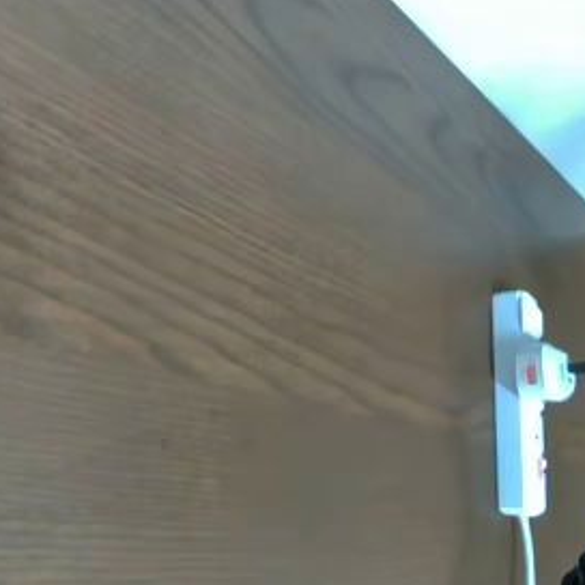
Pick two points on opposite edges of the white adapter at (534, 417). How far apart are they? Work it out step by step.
Physical size: about 19.7 cm
Endpoints: (534, 300), (534, 515)
Size in the image = 515 - 300 = 215 px
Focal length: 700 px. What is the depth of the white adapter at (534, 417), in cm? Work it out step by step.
Distance from the camera = focal length * physical size / size in the image = 700 * 19.7 / 215 = 64.1 cm
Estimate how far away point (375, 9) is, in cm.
55.9
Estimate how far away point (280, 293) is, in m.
0.428
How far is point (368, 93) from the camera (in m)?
0.534
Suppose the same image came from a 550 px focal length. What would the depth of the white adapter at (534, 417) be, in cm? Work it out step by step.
Distance from the camera = focal length * physical size / size in the image = 550 * 19.7 / 215 = 50.4 cm
